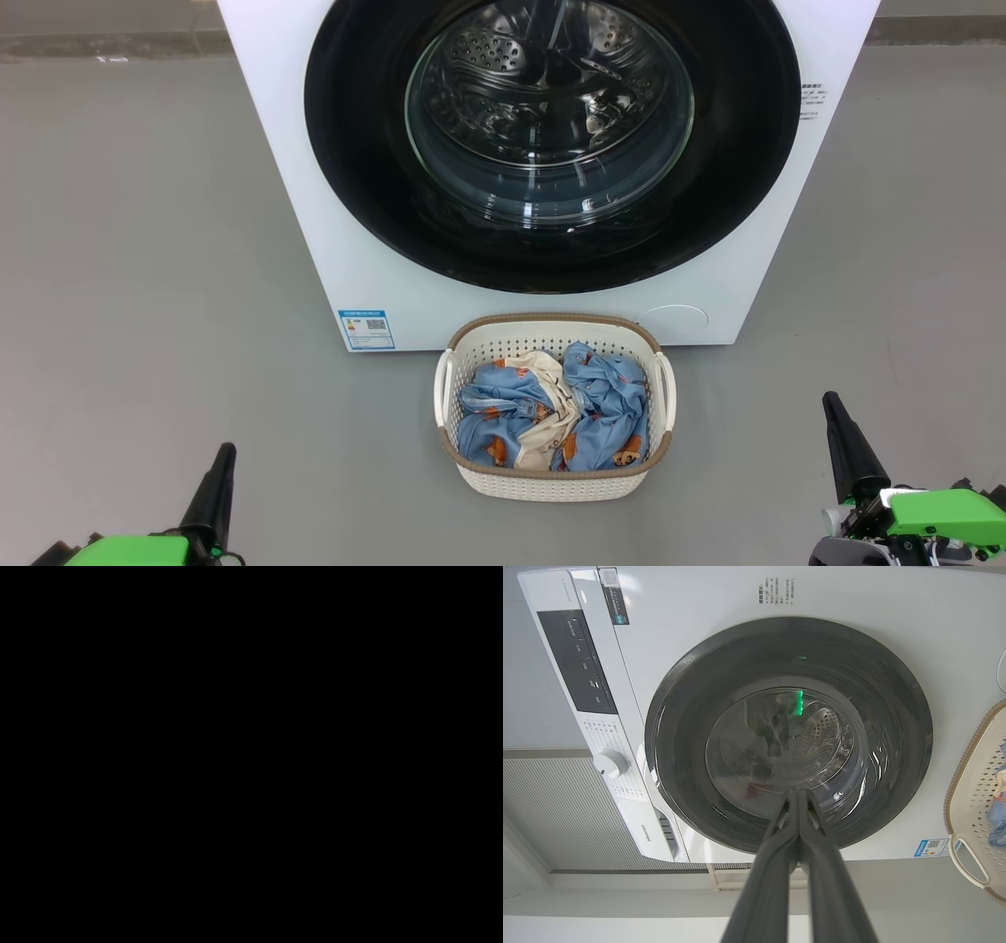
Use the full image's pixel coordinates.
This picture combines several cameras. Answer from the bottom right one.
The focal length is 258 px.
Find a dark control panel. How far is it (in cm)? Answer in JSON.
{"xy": [574, 660], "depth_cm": 35.9}
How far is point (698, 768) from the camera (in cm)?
45.2
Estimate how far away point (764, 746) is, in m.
0.487
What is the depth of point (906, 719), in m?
0.397
